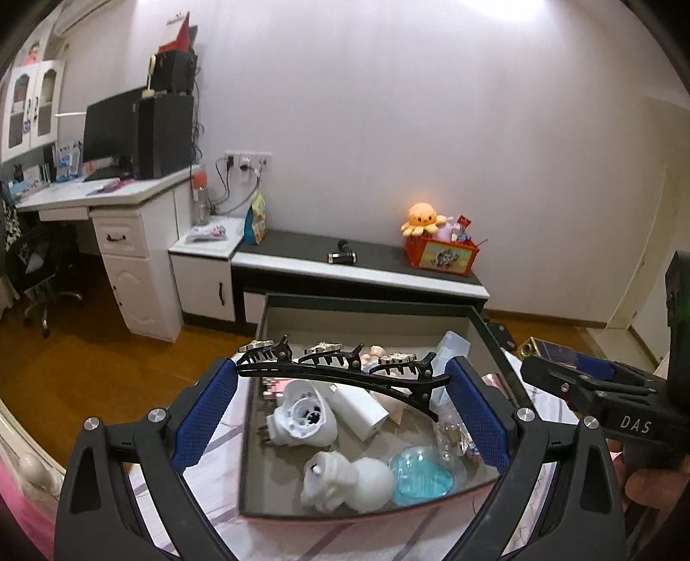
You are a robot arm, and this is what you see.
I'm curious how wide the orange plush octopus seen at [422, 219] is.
approximately 6.0 inches

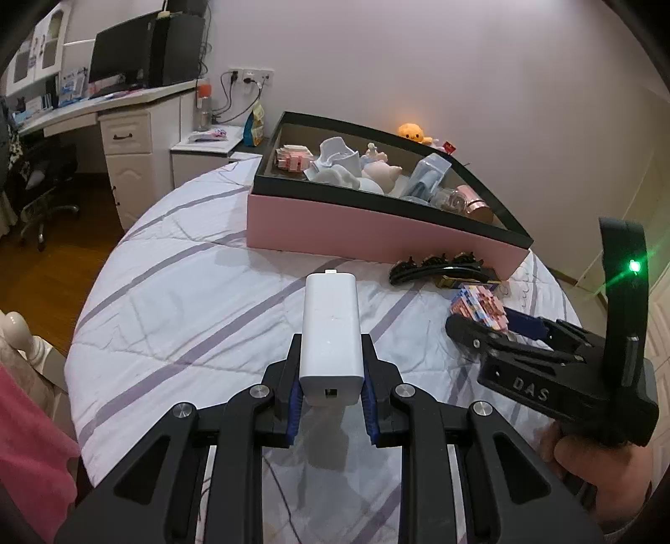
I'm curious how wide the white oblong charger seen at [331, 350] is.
approximately 0.9 inches

